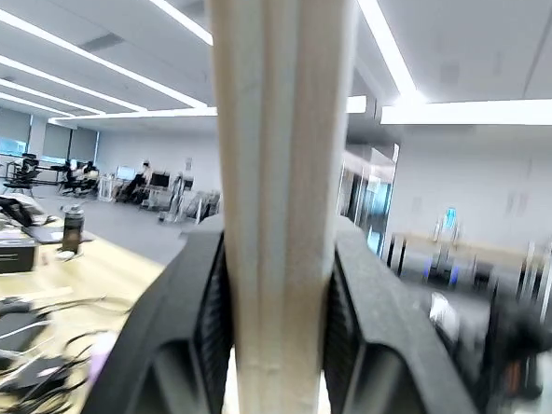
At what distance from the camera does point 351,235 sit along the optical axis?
0.245 ft

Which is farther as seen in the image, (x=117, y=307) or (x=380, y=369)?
(x=117, y=307)

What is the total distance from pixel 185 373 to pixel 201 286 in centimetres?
1.7

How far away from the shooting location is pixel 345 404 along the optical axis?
5.9cm

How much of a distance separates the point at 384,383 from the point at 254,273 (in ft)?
0.111

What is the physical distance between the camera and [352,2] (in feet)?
0.164

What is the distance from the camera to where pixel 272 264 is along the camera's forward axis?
0.064 m

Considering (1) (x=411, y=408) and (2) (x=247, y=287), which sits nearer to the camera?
(1) (x=411, y=408)

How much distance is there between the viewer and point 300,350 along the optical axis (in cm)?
7.2

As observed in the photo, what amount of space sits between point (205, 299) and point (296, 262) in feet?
0.069

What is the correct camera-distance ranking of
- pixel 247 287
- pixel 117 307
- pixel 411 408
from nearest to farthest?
pixel 411 408
pixel 247 287
pixel 117 307

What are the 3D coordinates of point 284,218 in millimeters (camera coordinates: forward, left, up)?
(61, -2, -2)

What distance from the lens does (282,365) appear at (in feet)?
0.248

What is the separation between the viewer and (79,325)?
2.305 ft

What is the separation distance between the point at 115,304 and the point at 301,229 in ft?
3.123

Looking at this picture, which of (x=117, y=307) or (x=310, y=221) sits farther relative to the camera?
(x=117, y=307)

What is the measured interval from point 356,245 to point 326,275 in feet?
0.040

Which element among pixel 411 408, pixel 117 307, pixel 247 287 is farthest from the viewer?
pixel 117 307

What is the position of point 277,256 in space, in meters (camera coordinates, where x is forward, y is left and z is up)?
(0.064, 0.000, -0.011)

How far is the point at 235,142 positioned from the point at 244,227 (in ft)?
0.060

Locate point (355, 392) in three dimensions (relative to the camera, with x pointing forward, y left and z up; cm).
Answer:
(5.7, -1.6, -3.8)

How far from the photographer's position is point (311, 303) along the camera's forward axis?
0.067 metres

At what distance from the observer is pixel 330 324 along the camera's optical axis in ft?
0.219
